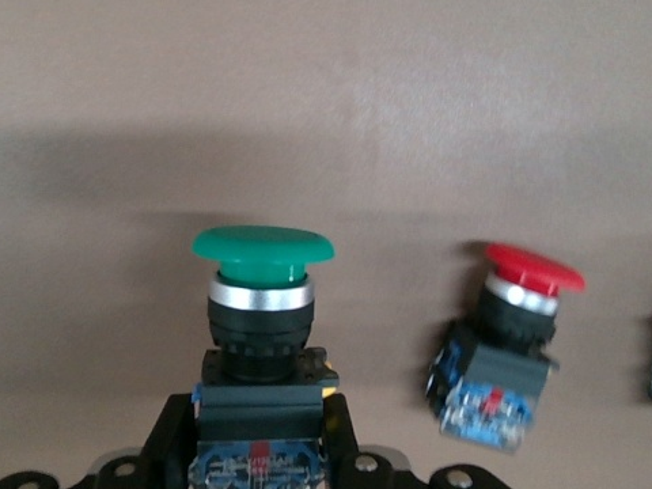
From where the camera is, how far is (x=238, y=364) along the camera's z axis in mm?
142

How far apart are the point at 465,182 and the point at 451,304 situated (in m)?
0.05

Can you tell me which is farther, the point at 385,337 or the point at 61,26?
the point at 385,337

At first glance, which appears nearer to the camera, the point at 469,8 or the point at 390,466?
the point at 390,466

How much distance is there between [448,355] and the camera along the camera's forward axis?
0.22 meters

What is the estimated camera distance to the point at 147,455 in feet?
0.40

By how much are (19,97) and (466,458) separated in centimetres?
24.9

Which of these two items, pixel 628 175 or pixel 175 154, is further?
pixel 628 175

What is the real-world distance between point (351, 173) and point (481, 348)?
86mm

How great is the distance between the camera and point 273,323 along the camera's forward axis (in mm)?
138

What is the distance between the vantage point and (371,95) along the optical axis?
0.695 ft

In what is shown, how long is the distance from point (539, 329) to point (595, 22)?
0.12 metres

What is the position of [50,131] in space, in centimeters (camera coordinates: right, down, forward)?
(-11.0, -4.5, 20.2)

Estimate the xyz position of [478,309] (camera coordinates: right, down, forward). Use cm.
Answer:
(6.1, 2.6, 21.7)

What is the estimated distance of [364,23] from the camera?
0.21 metres

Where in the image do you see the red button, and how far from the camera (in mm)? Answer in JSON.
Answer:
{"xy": [504, 349], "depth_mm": 212}

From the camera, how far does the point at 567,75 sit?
21.8 centimetres

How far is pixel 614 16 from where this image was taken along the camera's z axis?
0.21 metres
